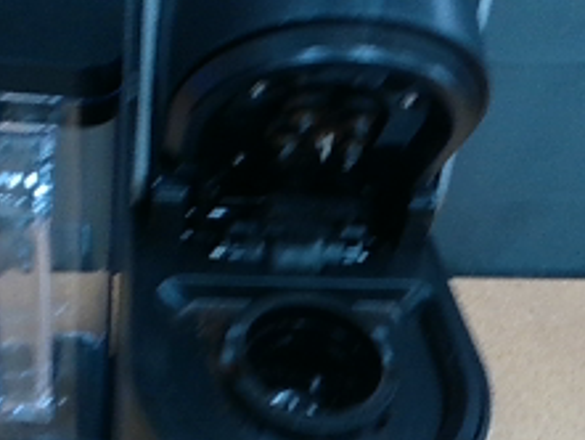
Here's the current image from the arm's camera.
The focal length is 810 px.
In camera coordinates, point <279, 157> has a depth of 27.3 cm.
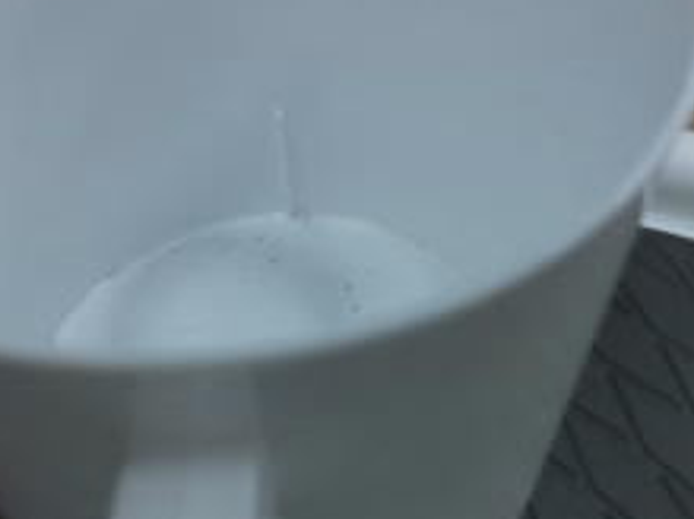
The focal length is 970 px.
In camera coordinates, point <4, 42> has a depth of 10.6 cm.
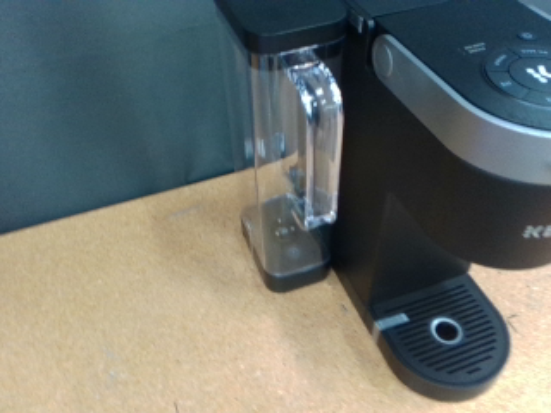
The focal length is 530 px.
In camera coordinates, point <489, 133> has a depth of 28.5 cm.
